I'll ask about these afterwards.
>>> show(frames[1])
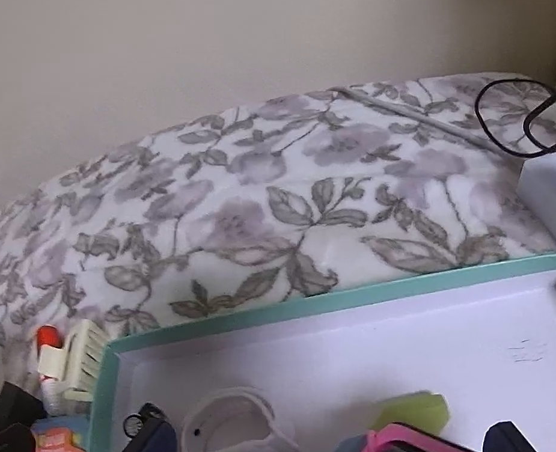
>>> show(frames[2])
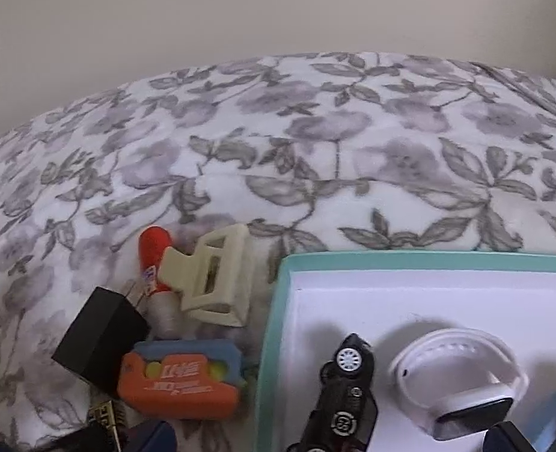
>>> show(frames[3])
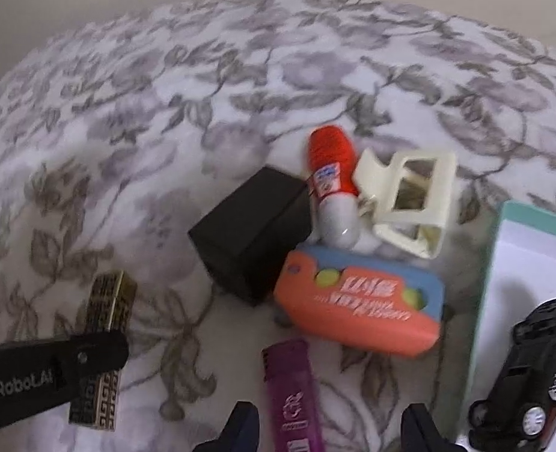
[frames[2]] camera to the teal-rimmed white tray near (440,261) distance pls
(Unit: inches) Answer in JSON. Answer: {"value_in": 6.9}
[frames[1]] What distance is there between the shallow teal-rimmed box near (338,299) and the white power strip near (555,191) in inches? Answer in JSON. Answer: {"value_in": 6.6}
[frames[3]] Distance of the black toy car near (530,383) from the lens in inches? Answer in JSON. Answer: {"value_in": 3.9}
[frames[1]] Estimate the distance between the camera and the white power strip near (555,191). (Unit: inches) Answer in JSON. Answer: {"value_in": 7.8}
